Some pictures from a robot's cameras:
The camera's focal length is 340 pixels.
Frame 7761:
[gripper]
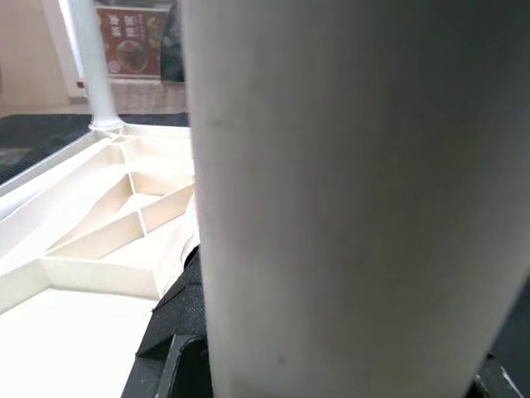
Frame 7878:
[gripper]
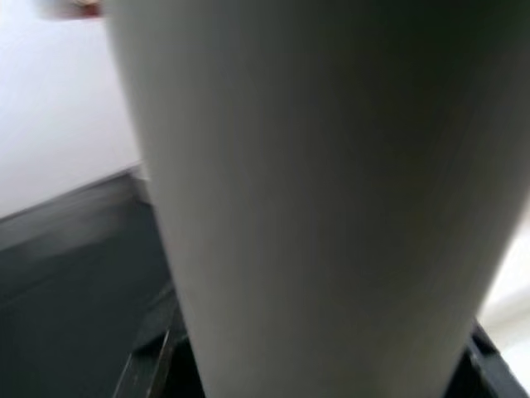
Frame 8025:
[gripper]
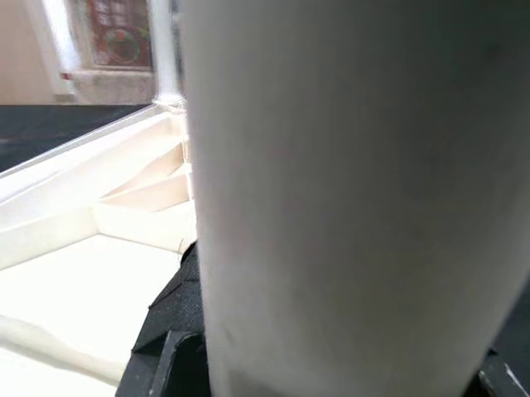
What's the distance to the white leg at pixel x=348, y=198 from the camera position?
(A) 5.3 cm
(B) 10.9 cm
A
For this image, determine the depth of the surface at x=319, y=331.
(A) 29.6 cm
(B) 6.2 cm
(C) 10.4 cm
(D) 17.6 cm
B
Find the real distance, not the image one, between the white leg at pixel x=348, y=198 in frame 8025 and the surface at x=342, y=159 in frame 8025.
0.6 cm
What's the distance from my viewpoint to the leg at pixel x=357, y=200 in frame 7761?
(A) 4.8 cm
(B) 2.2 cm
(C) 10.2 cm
A
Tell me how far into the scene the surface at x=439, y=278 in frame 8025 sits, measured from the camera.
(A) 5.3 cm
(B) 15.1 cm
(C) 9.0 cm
A
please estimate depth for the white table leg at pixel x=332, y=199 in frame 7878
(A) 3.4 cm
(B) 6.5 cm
B
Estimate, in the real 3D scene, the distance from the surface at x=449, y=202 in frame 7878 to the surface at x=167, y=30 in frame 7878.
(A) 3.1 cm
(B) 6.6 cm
B
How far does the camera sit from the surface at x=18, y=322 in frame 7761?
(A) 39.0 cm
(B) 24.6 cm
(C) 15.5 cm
B
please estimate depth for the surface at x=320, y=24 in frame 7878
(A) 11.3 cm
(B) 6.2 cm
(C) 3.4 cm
B
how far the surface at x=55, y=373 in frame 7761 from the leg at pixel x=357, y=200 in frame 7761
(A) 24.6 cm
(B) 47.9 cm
A
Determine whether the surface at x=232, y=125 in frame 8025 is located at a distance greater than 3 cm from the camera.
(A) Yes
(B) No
A
